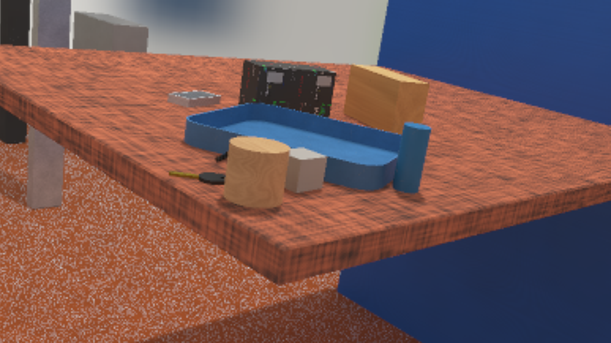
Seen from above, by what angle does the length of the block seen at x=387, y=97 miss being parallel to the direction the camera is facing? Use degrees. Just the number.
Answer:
28
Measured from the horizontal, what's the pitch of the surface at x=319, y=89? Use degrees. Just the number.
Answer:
90
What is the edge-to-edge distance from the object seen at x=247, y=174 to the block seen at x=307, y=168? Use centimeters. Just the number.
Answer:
2.2
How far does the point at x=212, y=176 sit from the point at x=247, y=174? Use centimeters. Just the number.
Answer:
7.0
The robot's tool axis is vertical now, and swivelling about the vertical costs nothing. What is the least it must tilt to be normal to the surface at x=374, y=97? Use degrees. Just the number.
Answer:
90
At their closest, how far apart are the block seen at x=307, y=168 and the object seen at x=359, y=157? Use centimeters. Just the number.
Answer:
1.3
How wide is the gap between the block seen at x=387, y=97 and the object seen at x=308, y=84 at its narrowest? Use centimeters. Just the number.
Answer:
6.2
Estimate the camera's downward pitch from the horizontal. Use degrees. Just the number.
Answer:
15
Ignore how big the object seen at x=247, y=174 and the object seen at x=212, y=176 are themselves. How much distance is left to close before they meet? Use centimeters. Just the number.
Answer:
1.2
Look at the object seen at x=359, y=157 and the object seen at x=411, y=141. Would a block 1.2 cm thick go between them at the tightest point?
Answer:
no
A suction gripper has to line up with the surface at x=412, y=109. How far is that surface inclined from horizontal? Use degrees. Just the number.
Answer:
90
